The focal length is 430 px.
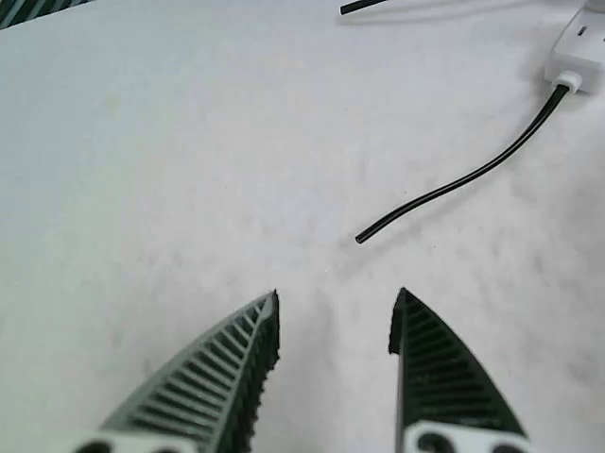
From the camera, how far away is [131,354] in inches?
7.10

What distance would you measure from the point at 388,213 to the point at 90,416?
0.144 m

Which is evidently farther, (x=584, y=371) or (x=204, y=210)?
(x=204, y=210)

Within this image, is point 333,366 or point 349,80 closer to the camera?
point 333,366

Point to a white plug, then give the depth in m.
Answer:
[567, 81], 0.183 m

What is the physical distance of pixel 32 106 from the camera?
28.2 cm

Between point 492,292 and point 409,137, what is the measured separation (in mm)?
76

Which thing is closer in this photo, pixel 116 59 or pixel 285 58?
pixel 285 58

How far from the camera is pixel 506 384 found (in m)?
0.142

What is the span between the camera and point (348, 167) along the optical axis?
0.194m

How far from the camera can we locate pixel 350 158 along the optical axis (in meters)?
0.196

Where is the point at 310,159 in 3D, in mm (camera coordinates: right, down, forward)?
(8, -29, 201)

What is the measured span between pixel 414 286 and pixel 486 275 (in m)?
0.026

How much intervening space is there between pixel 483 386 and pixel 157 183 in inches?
7.05

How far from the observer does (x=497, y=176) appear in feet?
0.573

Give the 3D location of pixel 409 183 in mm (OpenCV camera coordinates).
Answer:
(50, -16, 183)

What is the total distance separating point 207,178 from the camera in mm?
213

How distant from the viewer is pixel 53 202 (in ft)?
0.763
